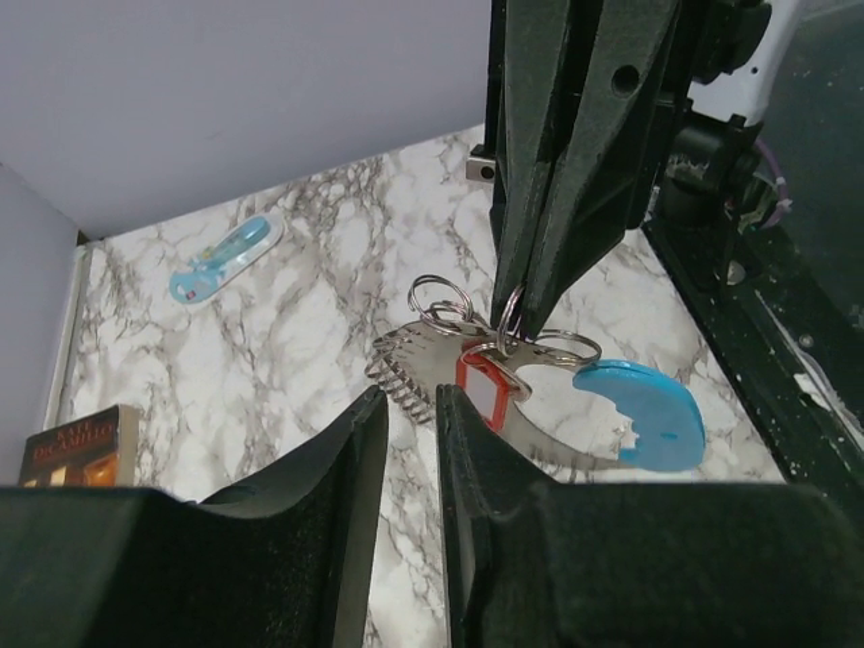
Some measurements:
Question: To touch the red key tag at <482, 386> and then the light-blue strap at <643, 413>, should the gripper travel to the right or left?
Answer: Right

Question: Sweeping your eyes right to left across the picture, which one do you see second, the light-blue strap at <643, 413> or the red key tag at <482, 386>?
Answer: The red key tag

